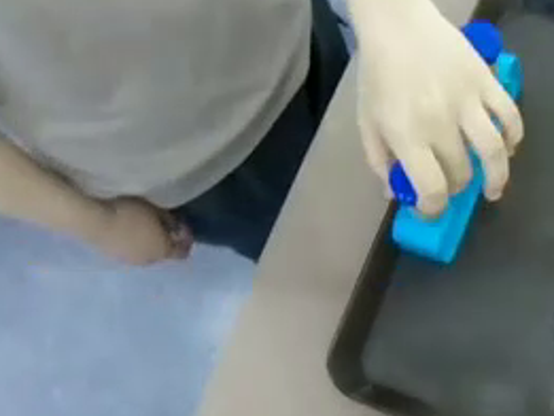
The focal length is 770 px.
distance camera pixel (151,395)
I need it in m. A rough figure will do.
1.66
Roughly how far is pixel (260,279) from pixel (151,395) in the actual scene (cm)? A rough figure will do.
110
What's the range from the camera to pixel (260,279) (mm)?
655
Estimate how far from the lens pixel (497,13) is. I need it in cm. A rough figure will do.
65
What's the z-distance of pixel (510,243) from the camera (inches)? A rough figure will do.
23
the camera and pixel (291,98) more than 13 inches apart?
Yes
